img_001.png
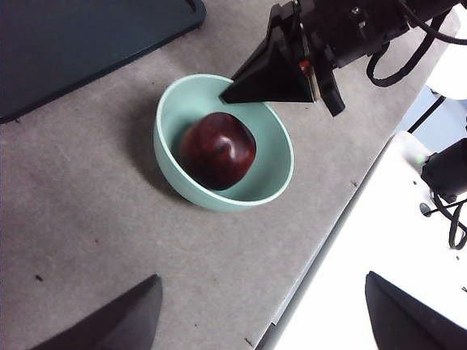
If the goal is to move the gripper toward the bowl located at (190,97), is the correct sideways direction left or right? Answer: left
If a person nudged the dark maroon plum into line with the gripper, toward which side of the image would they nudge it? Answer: right
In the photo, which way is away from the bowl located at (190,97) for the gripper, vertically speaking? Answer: down
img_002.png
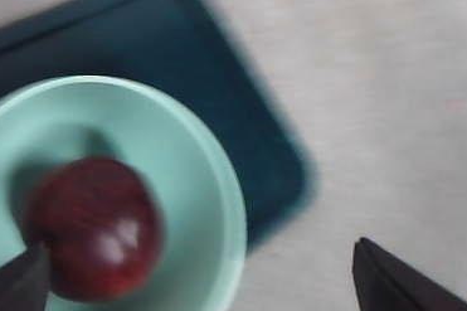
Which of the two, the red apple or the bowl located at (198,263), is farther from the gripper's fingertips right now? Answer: the bowl
